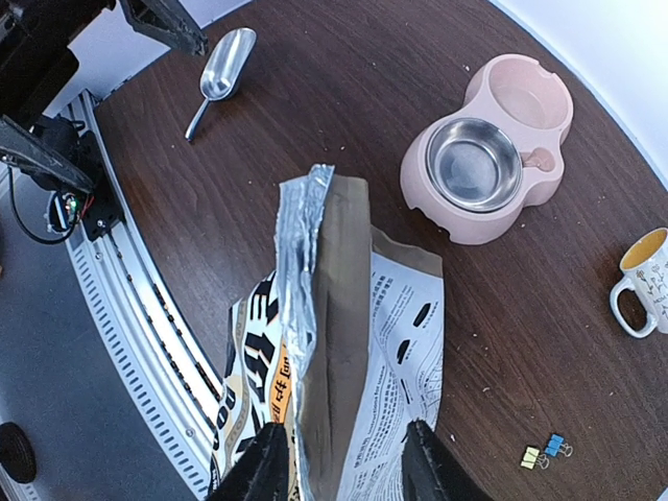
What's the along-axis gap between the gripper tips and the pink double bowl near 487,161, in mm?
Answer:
355 mm
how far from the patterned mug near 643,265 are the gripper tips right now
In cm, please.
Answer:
43.6 cm
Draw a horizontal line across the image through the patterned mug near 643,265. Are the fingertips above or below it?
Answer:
below
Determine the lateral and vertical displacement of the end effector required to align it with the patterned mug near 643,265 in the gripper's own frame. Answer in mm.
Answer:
right: 369 mm, down: 61 mm
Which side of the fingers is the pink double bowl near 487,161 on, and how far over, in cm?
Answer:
right: 18.3 cm
